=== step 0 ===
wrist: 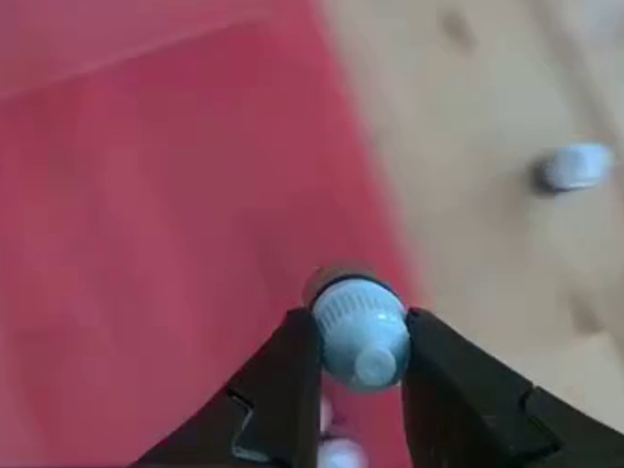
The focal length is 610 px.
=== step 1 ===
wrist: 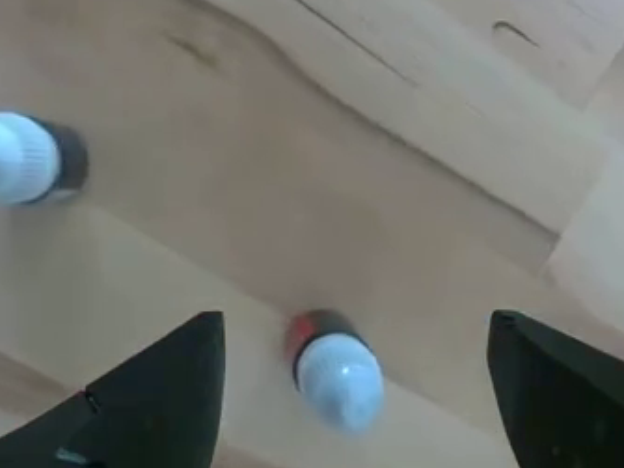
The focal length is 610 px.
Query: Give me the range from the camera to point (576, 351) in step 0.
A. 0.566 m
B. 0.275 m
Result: B.
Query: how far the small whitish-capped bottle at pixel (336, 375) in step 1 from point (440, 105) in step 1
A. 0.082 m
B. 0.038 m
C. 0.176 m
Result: A.
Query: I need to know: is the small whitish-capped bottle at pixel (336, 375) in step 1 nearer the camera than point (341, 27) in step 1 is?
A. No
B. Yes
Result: B.
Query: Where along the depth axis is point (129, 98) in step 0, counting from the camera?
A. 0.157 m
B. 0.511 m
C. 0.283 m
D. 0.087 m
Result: C.
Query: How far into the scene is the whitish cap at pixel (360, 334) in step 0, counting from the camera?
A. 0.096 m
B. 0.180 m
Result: A.
